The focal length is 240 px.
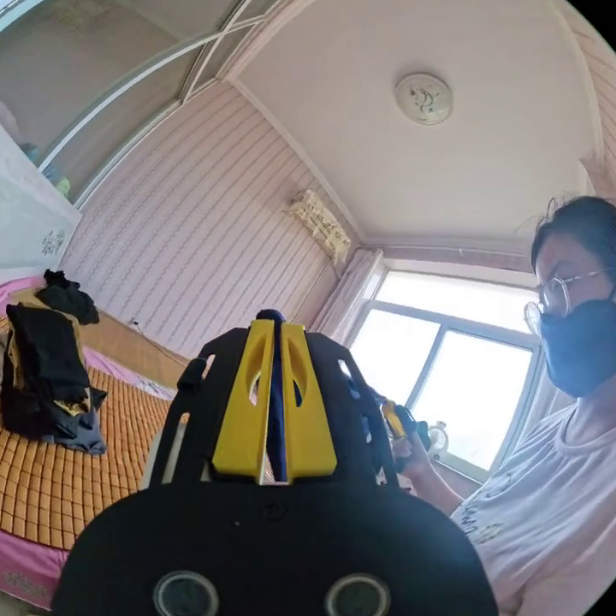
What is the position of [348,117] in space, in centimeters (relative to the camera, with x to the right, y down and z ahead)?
(43.9, -184.0, 191.9)

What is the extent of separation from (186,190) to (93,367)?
6.043ft

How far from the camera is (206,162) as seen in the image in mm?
2041

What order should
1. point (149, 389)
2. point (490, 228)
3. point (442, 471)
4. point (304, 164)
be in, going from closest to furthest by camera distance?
point (149, 389) → point (442, 471) → point (490, 228) → point (304, 164)

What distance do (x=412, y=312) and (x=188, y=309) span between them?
8.548ft

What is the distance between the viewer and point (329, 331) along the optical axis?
9.785 ft

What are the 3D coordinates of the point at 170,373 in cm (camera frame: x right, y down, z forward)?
(-101.0, 48.2, 155.5)

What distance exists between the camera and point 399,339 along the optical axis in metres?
2.805

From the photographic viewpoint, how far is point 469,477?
1496 millimetres

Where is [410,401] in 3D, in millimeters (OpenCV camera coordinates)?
(1087, 958, 2298)

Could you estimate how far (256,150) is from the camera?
2.352 metres

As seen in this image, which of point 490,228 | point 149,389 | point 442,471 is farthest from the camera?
point 490,228

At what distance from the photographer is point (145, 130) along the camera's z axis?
149.4 cm

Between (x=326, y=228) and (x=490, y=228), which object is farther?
(x=326, y=228)

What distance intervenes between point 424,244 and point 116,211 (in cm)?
346.8

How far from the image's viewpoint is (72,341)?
1.651 ft

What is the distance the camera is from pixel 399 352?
272.0cm

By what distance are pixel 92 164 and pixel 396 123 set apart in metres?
2.666

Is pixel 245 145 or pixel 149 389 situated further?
pixel 245 145

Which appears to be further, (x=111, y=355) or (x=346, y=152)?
(x=346, y=152)

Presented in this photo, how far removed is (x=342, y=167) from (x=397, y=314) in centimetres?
192.6

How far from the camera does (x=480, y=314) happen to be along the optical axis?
7.817 feet

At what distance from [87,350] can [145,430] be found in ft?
2.021
